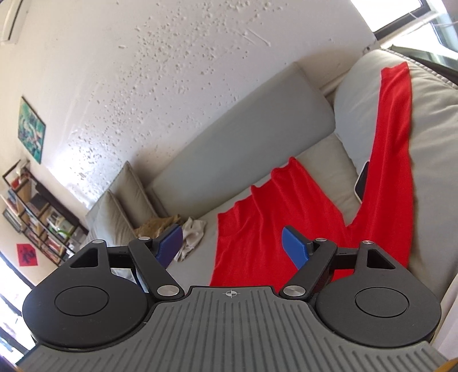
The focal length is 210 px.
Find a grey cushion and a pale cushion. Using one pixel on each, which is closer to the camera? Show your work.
Grey cushion: pixel (286, 115), depth ~ 66.4 cm
Pale cushion: pixel (326, 162), depth ~ 54.1 cm
Depths: 54.1 < 66.4
Closer: pale cushion
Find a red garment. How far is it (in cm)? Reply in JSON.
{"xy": [252, 256], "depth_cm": 49.1}
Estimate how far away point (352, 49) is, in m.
0.601
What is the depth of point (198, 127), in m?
0.918
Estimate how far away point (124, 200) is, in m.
1.021
